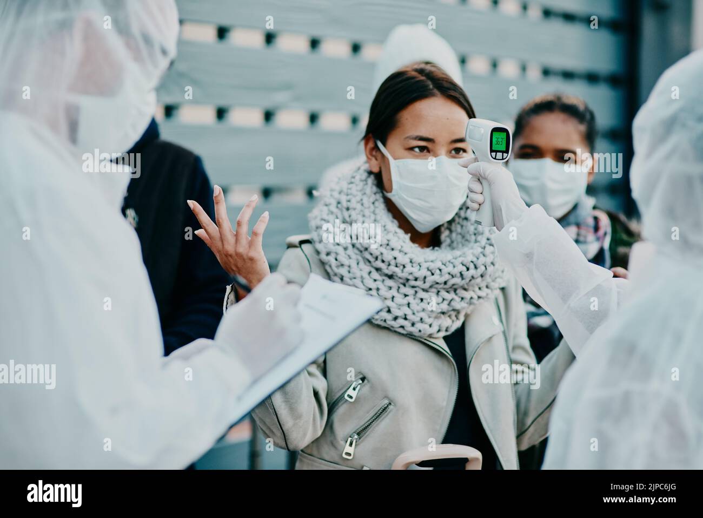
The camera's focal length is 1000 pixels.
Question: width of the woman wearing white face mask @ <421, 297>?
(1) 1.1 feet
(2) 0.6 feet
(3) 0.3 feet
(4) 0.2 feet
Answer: (1) 1.1 feet

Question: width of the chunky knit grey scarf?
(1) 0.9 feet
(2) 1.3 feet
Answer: (1) 0.9 feet

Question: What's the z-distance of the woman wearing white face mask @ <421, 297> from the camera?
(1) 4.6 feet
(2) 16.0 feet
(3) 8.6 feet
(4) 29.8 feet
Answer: (1) 4.6 feet

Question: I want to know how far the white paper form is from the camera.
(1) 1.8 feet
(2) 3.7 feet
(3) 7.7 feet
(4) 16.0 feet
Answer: (2) 3.7 feet

